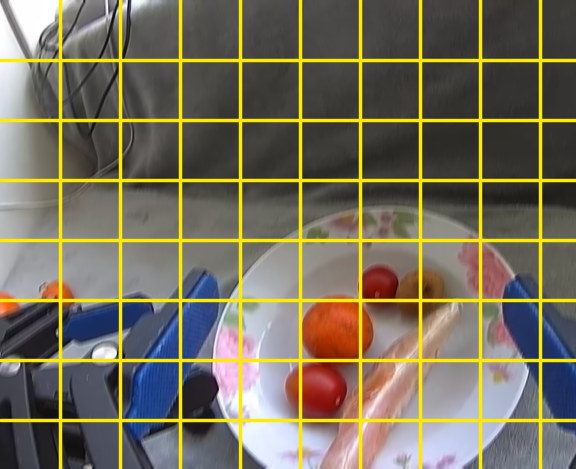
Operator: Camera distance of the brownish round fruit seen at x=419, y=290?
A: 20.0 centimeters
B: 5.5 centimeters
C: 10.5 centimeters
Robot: A
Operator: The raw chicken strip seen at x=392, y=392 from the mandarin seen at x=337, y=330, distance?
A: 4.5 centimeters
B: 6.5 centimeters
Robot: A
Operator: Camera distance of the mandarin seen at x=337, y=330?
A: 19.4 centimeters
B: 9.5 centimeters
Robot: A
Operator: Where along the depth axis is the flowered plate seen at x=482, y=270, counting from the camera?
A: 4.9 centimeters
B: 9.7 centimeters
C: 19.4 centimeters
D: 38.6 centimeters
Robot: C
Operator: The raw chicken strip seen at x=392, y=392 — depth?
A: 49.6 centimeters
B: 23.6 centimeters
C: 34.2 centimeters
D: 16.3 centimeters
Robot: D
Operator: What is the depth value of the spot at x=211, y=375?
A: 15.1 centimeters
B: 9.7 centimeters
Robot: A
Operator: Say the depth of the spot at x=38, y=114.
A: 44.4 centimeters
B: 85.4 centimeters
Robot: A
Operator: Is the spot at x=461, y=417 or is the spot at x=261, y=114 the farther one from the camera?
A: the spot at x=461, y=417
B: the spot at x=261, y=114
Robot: B
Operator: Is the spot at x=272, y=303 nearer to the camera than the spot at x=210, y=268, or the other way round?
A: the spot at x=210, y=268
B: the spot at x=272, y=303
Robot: B
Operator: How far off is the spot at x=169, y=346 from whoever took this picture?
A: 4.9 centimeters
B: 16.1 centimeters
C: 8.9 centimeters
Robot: C
